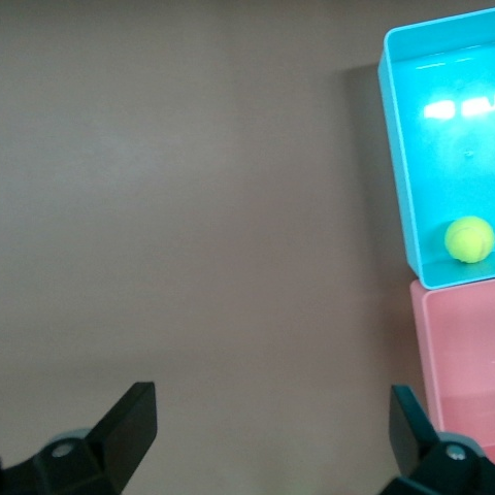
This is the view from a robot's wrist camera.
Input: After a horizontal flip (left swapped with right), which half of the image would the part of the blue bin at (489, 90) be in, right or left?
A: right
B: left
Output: B
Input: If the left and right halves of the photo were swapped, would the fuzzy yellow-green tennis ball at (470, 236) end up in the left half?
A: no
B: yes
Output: B
